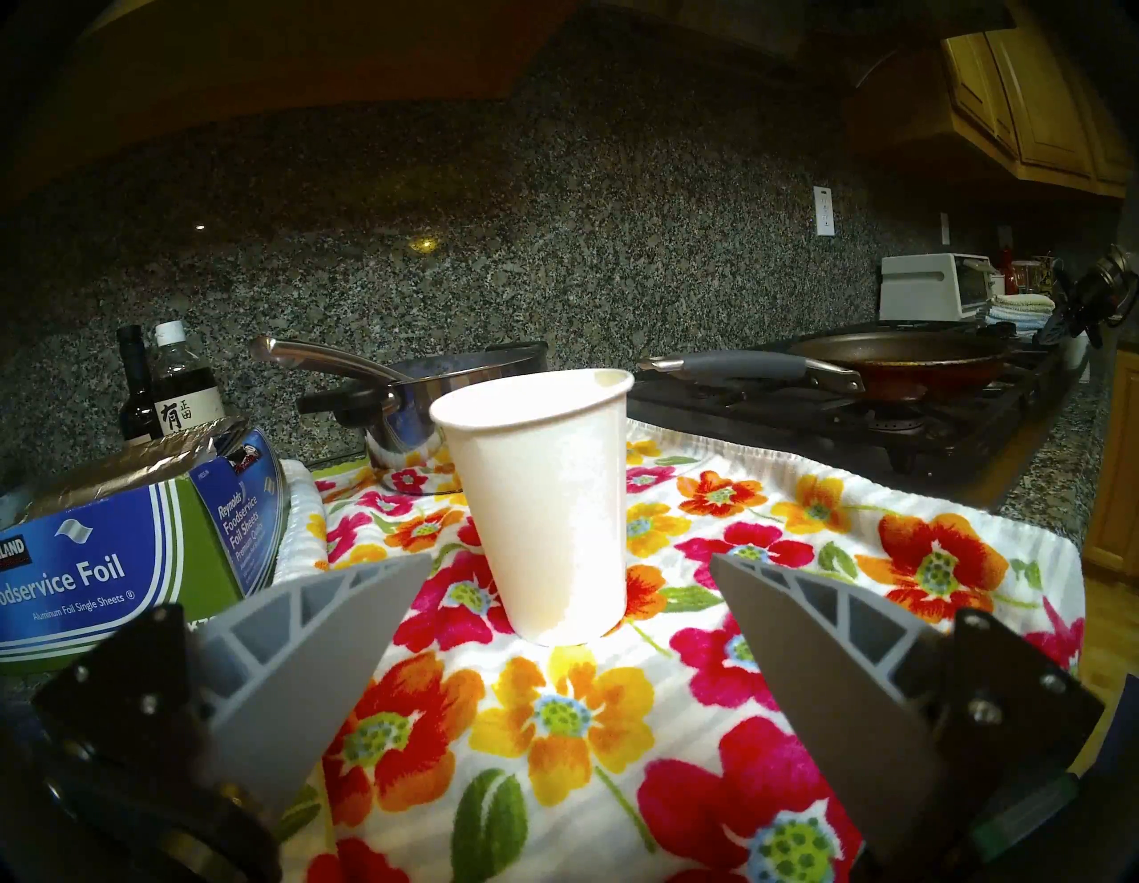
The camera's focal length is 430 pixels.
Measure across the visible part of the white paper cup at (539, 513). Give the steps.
True size ≈ 12.5 cm
Opposite edges: (529, 374), (549, 645)
Apparent size = √((549 - 529)² + (645 - 374)²) = 272 px
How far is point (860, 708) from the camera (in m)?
0.058
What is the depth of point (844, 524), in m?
0.229
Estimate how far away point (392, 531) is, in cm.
31.1
